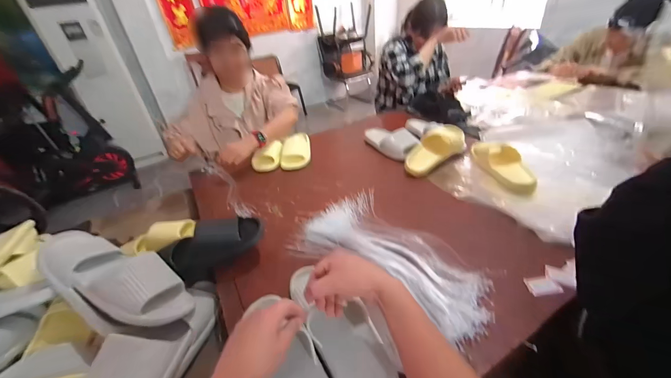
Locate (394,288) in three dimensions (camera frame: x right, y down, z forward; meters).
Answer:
(0.083, 0.139, 0.397)

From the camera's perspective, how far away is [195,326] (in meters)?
0.54

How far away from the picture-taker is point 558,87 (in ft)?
5.00

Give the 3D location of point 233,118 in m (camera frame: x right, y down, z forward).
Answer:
(-0.434, -0.300, 1.203)

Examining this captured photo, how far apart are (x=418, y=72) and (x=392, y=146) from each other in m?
0.53

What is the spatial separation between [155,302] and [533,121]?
1349 mm

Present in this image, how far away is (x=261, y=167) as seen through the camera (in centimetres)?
100.2

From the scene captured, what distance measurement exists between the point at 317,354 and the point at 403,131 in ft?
2.72

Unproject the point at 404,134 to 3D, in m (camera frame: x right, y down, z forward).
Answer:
(0.255, -0.202, 1.048)

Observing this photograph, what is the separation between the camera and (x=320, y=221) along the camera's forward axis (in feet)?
2.41

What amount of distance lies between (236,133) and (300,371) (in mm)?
980

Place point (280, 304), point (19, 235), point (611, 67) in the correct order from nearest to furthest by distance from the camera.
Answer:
point (280, 304) → point (19, 235) → point (611, 67)

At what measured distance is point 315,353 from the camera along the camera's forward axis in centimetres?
44.0

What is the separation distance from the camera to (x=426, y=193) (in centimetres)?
81.8

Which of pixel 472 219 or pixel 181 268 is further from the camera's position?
pixel 472 219

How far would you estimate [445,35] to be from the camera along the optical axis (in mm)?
1295

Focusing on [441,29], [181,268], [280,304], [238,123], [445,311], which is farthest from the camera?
[441,29]

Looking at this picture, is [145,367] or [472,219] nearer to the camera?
[145,367]

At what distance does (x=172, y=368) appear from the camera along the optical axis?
18.96 inches

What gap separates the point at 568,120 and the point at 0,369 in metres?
1.64

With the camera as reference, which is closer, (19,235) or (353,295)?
(353,295)

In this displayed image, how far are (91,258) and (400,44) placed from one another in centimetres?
145.6

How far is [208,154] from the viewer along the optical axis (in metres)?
1.22
